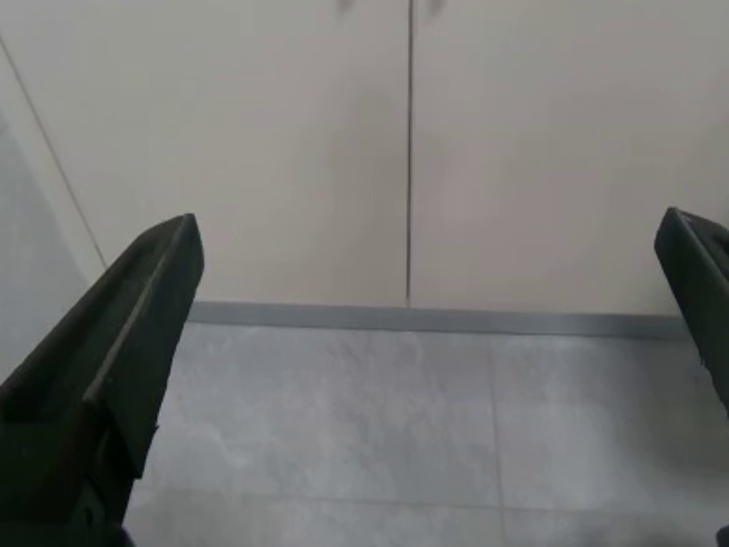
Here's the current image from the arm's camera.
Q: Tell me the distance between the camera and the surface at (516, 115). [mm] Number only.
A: 624
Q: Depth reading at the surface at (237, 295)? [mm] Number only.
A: 837
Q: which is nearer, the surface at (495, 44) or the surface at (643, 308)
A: surface at (495, 44)
